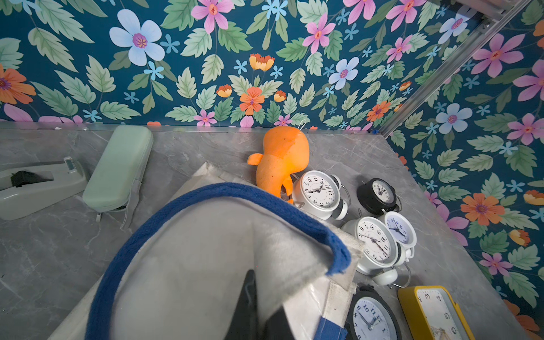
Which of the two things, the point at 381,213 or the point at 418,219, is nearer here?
the point at 381,213

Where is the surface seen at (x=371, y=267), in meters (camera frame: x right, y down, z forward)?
(0.224, 0.186, 0.392)

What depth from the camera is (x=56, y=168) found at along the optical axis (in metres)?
0.332

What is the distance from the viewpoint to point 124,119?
0.467 m

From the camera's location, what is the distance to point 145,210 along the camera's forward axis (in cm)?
36.5

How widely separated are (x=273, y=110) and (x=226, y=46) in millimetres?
210

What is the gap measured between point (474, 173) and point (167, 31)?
0.842m

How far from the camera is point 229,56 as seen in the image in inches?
16.41

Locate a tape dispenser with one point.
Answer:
[35,183]

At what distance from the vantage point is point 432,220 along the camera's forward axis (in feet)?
1.841

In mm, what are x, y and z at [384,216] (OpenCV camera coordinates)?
(294, 103, 460)

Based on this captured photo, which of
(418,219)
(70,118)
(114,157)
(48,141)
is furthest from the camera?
(418,219)

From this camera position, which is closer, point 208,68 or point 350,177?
point 208,68

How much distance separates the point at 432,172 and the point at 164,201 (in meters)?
0.804

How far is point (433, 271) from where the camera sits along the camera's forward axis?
1.539 feet

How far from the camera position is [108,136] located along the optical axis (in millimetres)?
432

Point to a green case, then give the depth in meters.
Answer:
[117,168], 0.351 meters

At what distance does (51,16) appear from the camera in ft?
0.992

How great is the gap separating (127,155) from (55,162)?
134 millimetres
